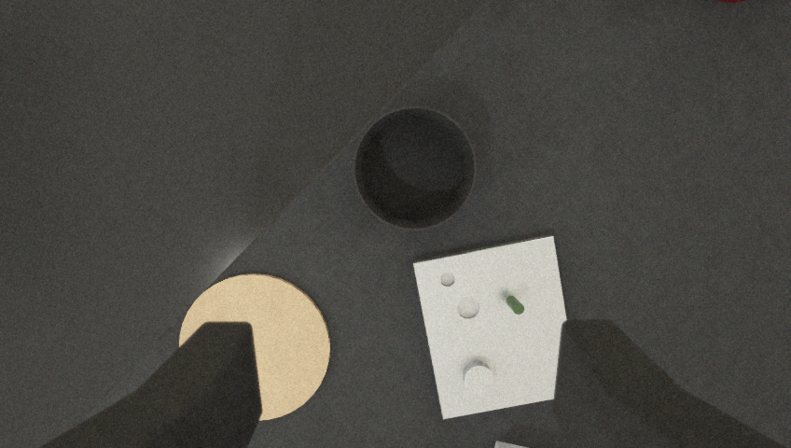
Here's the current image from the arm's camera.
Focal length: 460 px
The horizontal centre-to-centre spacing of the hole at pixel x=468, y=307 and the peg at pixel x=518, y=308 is 29 mm.
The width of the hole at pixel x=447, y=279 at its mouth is 10 mm.
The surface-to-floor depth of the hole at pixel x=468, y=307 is 4 mm.
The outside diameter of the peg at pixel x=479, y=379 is 20 mm.
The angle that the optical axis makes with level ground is 84°.
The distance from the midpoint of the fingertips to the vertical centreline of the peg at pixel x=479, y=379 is 115 mm.
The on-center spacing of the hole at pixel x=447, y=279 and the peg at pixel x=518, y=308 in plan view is 46 mm.
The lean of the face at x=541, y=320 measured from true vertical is 90°.
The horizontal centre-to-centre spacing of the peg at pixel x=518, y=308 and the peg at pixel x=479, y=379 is 57 mm.
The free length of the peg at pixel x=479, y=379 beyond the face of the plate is 9 mm.
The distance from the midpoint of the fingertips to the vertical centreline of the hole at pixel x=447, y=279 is 48 mm.
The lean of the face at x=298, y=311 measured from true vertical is 90°.
